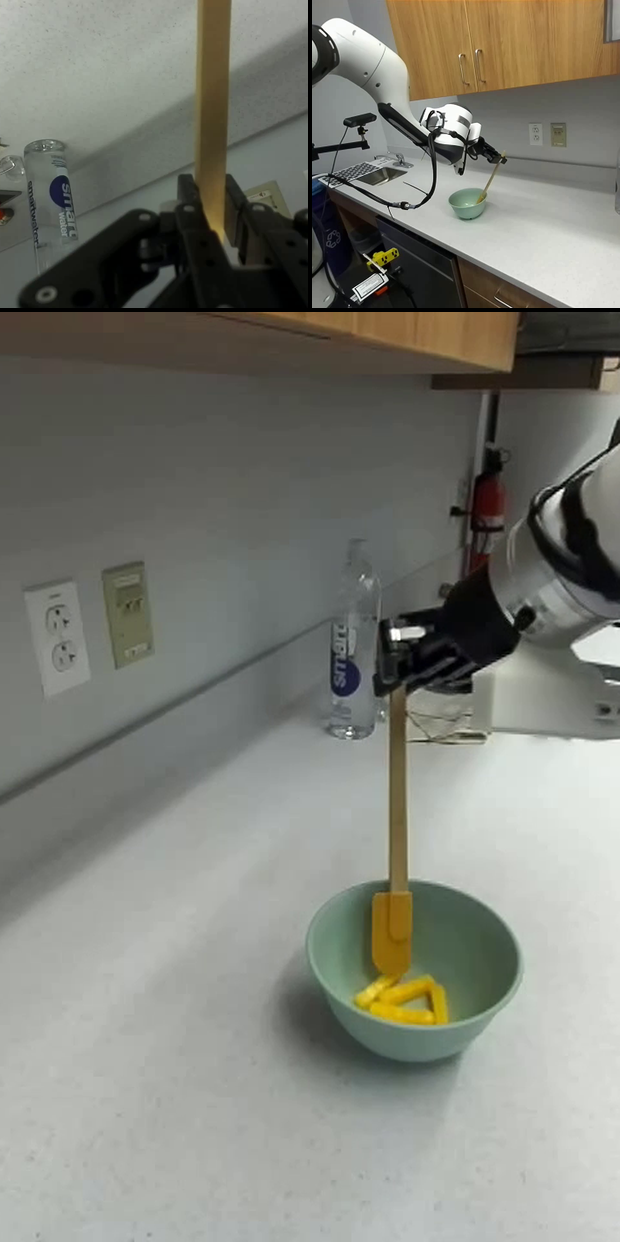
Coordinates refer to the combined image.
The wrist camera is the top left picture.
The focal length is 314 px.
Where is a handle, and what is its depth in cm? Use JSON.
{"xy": [212, 86], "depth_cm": 13.9}
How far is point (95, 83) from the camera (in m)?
0.465
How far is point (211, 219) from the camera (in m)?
0.153
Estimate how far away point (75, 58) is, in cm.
40.5
